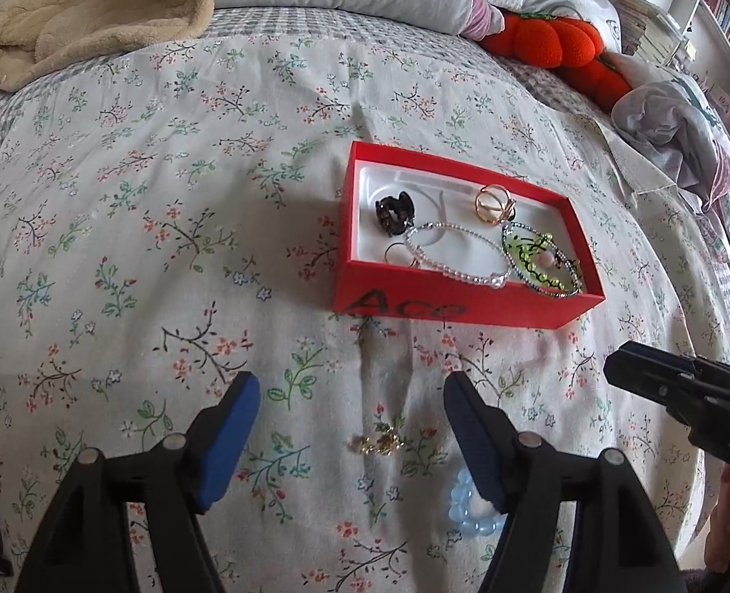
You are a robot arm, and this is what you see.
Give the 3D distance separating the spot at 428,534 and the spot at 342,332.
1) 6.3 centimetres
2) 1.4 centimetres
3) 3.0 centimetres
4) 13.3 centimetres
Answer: 4)
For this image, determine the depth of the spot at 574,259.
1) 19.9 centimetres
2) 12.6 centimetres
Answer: 1)
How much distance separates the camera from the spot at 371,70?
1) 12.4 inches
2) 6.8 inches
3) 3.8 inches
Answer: 1)
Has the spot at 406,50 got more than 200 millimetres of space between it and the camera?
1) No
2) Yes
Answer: 2)
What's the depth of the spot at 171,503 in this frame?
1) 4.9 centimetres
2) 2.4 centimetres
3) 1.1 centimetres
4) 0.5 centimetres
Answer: 1)
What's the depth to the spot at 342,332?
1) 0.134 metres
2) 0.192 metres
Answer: 2)
